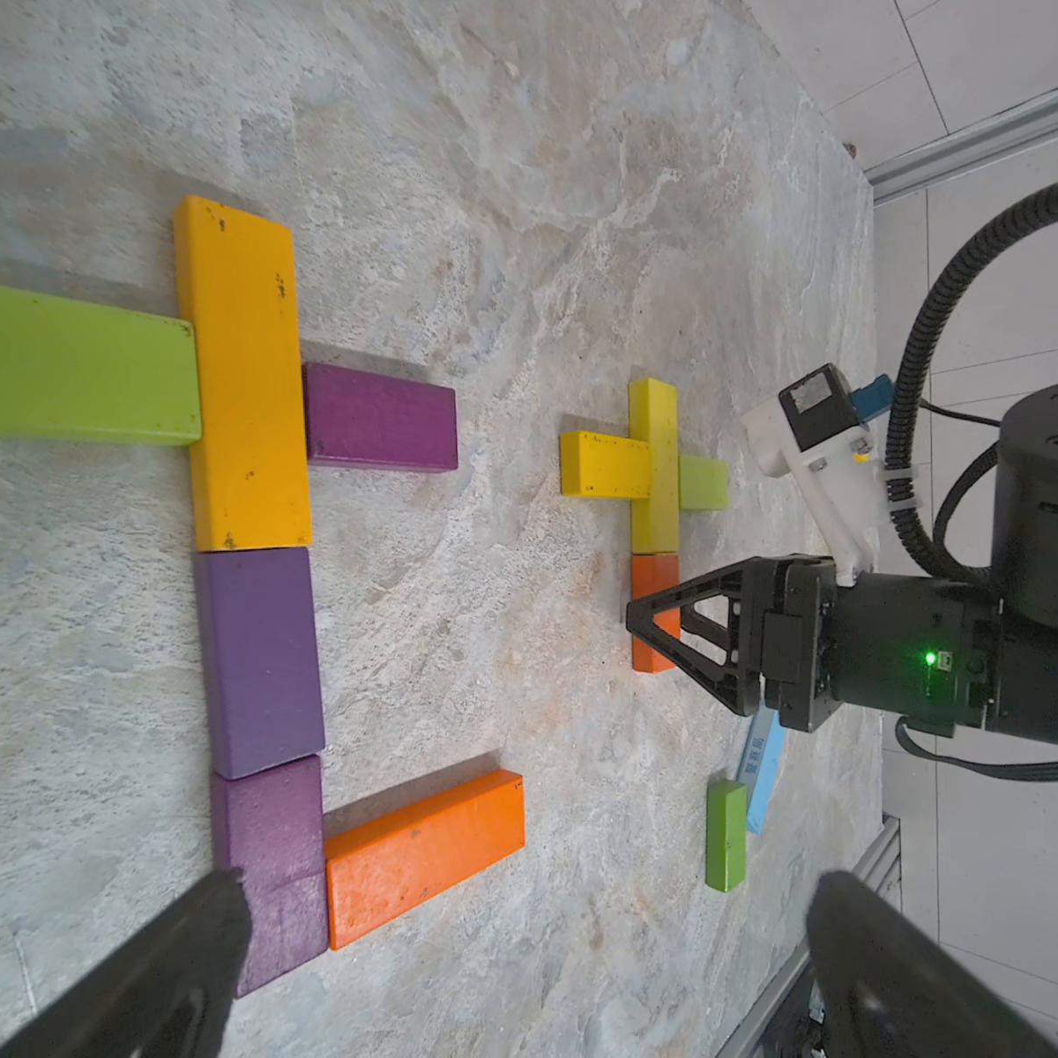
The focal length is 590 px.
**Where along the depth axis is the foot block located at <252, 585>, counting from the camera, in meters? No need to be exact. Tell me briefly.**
Roughly 0.17 meters from the viewpoint.

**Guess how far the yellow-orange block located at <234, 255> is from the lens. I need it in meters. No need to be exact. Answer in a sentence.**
It's roughly 0.16 meters from the lens.

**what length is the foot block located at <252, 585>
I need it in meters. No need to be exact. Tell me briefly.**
Looks like 0.06 meters.

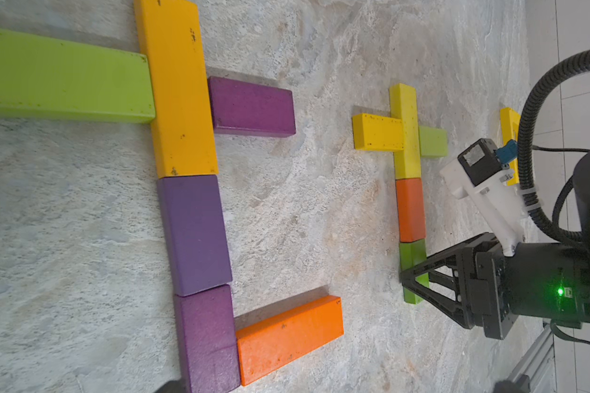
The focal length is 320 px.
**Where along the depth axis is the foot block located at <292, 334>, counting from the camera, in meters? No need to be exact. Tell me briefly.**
Roughly 0.21 meters from the viewpoint.

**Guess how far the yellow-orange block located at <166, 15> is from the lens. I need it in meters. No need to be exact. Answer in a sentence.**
It's roughly 0.16 meters from the lens.

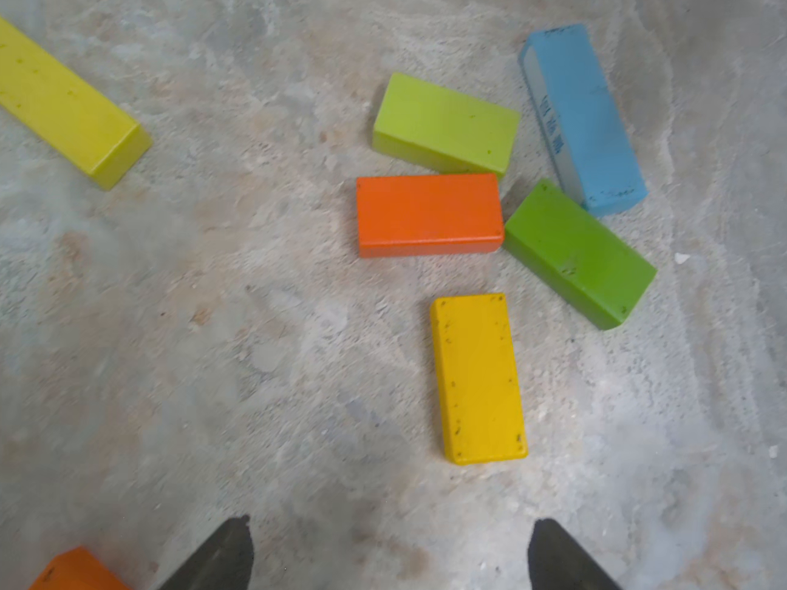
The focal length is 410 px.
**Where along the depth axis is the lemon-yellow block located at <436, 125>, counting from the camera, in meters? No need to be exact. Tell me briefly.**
Roughly 0.17 meters from the viewpoint.

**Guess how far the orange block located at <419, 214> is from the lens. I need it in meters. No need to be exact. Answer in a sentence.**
It's roughly 0.16 meters from the lens.

